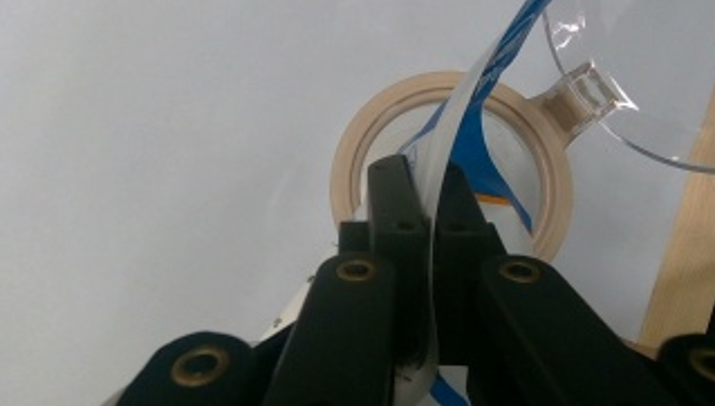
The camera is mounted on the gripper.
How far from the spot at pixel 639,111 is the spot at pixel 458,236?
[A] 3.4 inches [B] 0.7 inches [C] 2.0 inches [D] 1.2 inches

[A]

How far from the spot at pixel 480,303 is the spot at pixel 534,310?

0.4 inches

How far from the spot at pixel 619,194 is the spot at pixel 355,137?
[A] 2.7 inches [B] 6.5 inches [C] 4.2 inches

[B]

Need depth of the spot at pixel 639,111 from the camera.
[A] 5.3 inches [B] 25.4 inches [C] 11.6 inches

[A]

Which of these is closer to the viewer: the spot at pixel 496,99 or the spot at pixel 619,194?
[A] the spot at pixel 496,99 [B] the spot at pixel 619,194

[A]

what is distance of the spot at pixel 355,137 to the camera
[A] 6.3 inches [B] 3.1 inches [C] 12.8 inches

[A]

